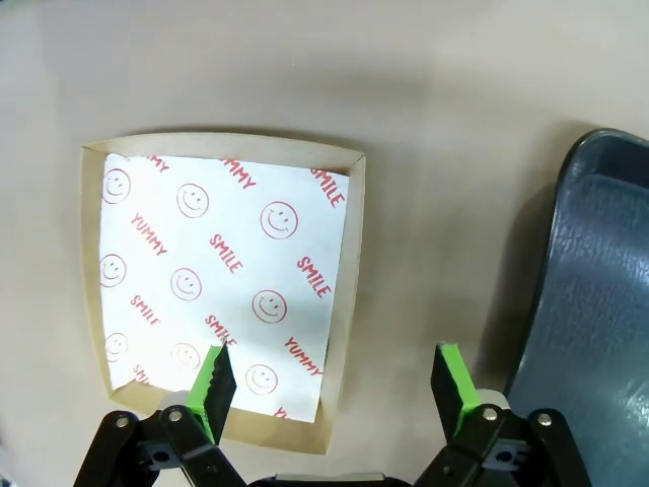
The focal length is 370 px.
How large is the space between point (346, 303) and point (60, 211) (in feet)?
0.60

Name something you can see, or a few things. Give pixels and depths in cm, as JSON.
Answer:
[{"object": "empty box", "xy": [350, 255], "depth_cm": 16.9}]

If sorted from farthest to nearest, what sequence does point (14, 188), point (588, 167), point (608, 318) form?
point (14, 188), point (608, 318), point (588, 167)

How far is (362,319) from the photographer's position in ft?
0.59

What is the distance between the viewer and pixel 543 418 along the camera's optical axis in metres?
0.08

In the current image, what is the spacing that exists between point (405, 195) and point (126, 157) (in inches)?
5.36

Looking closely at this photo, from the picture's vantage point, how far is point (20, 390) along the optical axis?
242 mm

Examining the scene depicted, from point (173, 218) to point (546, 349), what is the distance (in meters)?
0.20

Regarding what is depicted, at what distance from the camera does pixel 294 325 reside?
18.2cm

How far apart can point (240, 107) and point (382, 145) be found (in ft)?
0.23

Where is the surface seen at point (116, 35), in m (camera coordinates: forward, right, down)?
(0.157, -0.118, -0.123)

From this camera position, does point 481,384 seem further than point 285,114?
Yes

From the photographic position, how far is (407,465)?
20.1 centimetres

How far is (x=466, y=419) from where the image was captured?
0.284ft

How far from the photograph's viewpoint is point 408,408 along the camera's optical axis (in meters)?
0.19

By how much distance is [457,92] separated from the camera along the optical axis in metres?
0.15

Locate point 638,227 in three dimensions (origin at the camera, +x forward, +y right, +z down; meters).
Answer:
(0.143, 0.164, -0.013)

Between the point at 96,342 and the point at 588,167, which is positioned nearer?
the point at 588,167
